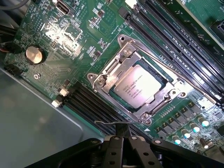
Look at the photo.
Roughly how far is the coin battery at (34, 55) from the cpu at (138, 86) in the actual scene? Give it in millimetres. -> 125 mm
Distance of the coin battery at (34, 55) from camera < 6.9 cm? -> no
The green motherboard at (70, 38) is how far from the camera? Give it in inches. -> 6.0 in
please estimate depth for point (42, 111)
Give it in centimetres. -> 17.9 cm
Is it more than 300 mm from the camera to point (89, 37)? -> no
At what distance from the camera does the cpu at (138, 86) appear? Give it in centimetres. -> 15.6 cm
